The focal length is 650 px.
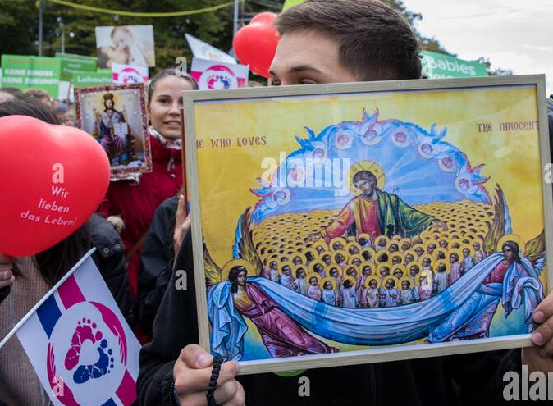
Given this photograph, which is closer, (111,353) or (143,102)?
(111,353)

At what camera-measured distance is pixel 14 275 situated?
269 centimetres

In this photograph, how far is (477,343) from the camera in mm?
1390

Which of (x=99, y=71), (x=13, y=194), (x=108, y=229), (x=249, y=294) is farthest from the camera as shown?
(x=99, y=71)

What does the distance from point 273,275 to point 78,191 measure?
4.14 ft

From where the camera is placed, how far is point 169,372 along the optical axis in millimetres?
1535

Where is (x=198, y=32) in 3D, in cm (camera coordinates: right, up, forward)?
(-350, 770, 2967)

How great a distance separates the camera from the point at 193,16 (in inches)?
1133

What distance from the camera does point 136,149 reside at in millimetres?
4171

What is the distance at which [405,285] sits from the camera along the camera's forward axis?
1.41 m

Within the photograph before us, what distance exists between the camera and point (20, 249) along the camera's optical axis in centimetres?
238

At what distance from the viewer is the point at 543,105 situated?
4.74 ft

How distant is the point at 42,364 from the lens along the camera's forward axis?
7.94 feet

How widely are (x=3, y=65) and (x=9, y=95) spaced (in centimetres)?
792

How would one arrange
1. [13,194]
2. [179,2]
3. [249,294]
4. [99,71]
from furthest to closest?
[179,2]
[99,71]
[13,194]
[249,294]

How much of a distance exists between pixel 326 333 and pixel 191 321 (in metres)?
0.41

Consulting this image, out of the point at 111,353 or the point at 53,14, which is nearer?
the point at 111,353

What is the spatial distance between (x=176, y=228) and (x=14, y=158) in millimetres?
730

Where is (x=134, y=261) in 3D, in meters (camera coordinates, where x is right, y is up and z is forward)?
(-0.84, -0.35, 3.93)

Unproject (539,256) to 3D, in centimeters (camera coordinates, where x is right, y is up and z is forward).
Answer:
(60, -12, 145)

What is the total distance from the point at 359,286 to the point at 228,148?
408 millimetres

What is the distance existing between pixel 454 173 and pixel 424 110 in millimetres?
154

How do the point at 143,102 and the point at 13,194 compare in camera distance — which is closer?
the point at 13,194
